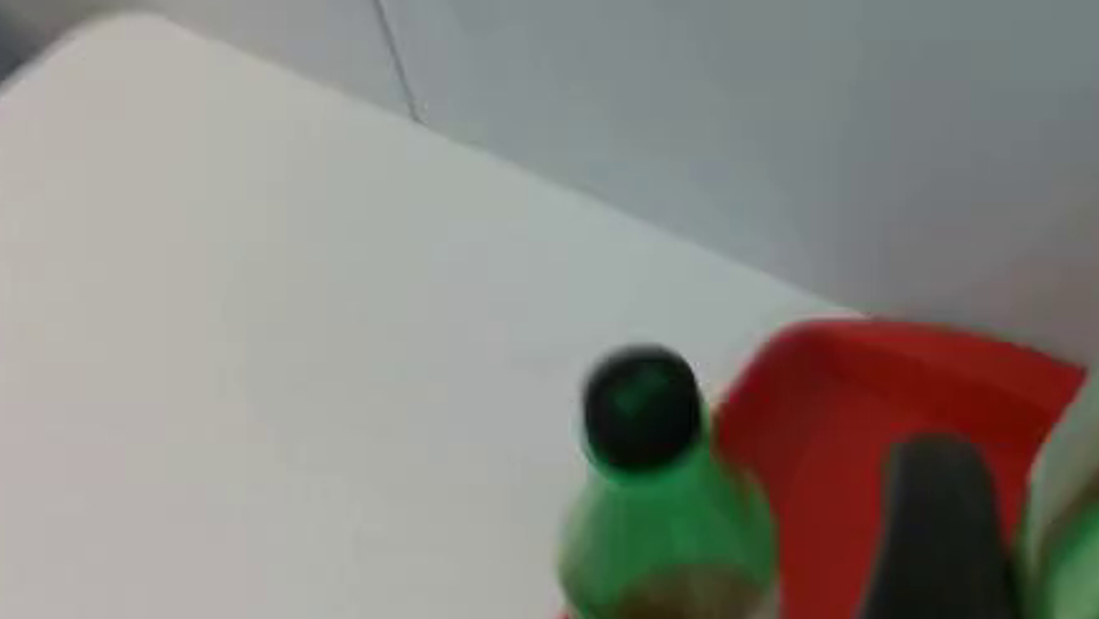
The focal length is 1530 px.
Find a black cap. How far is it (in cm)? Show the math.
Position in the image: (645, 401)
Opposite edges: (584, 408), (702, 408)
Size in the image = 702 − 584 = 118 px
Real size ≈ 2.9 cm
Depth = focal length × real size / size in the image = 1530 × 2.9 / 118 = 37.6 cm
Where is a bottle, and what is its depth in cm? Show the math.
Position in the image: (665, 557)
Opposite edges: (572, 515), (770, 515)
Size in the image = 770 − 572 = 198 px
Real size ≈ 5.5 cm
Depth = focal length × real size / size in the image = 1530 × 5.5 / 198 = 42.5 cm
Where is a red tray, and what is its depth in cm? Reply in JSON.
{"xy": [833, 393], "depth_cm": 63.9}
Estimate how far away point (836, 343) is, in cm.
64.1
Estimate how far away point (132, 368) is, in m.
0.67
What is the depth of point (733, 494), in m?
0.41
